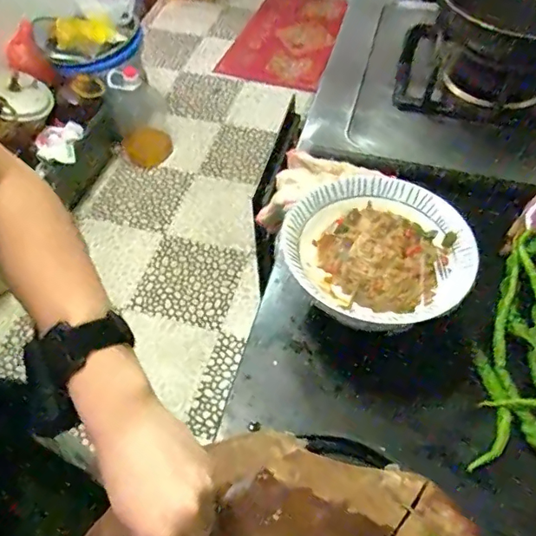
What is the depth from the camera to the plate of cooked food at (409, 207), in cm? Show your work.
Edge pixels: (278, 250), (477, 250)
True size across the view ≈ 19.5 cm
Apparent size = 477 − 278 = 199 px
Focal length ≈ 490 px
Distance = focal length × true size / apparent size = 490 × 19.5 / 199 = 48.0 cm
